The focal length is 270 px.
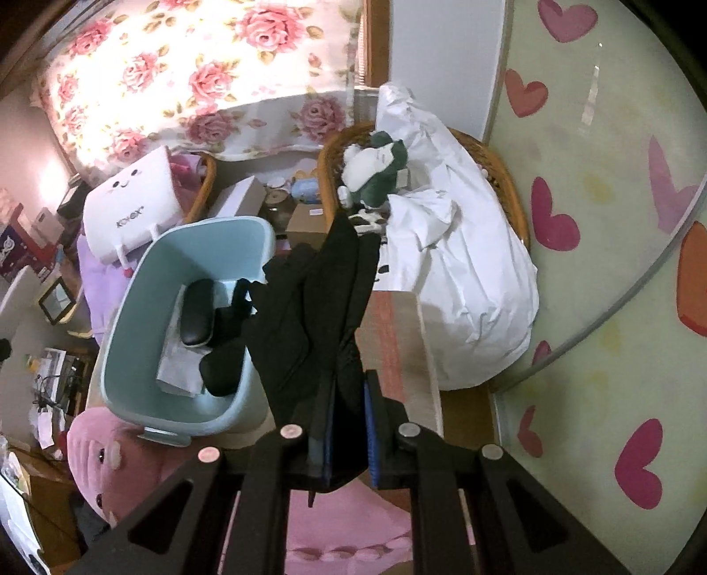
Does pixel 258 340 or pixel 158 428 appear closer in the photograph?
pixel 258 340

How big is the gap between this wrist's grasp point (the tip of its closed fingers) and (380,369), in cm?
31.3

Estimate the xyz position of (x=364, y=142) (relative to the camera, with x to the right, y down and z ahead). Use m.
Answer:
(0.051, -0.537, 0.772)

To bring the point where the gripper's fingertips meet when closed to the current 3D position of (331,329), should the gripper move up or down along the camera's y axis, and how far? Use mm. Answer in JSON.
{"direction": "up", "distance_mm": 27}

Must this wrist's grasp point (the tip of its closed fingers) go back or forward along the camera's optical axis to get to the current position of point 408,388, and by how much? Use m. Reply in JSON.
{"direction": "forward", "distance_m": 0.282}

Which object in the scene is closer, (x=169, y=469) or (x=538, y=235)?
(x=169, y=469)

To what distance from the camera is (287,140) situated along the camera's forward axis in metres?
0.83

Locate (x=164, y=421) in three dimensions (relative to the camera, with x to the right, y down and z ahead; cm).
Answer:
(-21.1, 13.0, 23.8)

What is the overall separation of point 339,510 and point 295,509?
0.138ft

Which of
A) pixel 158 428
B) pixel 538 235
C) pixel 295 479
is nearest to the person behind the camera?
pixel 295 479

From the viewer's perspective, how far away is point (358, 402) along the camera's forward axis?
0.10m

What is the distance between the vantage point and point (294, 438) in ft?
0.23

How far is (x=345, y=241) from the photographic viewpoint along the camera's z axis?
0.12 m

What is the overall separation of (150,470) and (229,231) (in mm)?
394

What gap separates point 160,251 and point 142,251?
0.43 metres

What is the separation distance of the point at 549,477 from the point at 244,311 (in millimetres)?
960

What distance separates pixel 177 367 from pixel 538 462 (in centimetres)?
102.2

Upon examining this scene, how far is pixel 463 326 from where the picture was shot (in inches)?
25.26

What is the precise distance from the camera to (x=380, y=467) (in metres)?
0.06

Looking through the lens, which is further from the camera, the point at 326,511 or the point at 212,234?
the point at 212,234

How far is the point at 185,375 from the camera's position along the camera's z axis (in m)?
0.39

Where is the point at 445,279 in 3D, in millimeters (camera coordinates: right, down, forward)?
(232, -67, 628)

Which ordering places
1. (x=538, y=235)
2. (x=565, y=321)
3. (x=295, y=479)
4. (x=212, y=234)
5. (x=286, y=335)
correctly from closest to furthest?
(x=295, y=479) → (x=286, y=335) → (x=212, y=234) → (x=565, y=321) → (x=538, y=235)

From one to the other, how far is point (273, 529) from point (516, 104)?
3.355 feet

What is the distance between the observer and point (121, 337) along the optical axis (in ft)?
1.02

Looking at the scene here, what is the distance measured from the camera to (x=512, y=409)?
2.725ft

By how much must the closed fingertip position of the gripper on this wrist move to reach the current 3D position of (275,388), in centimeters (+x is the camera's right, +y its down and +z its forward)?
(-3.4, 0.0, -1.5)
